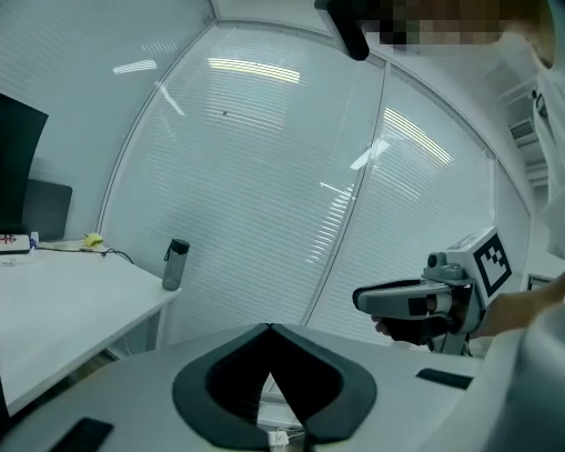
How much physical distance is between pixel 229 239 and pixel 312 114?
705 millimetres

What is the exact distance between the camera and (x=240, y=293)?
0.690 m

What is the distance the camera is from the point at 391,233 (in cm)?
74.0

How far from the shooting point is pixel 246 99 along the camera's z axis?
729 millimetres

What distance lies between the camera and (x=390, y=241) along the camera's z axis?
73.8cm

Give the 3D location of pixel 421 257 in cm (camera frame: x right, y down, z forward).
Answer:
(74.2, 15.1, 74.8)

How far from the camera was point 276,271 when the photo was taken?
2.306 ft

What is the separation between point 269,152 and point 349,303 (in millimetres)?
785

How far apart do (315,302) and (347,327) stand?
8.90 inches

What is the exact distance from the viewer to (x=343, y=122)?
2.456 ft

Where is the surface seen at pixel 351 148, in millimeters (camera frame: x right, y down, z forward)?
(327, -373, 744)

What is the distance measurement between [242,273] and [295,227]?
0.306 meters

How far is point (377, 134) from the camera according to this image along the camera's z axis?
29.76 inches

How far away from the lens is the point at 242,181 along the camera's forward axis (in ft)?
2.331

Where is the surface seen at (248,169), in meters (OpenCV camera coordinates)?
(-0.149, -0.250, 0.714)

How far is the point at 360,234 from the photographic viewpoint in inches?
28.72

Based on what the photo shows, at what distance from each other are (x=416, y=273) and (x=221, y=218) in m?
1.021

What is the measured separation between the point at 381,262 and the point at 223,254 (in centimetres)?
73.2
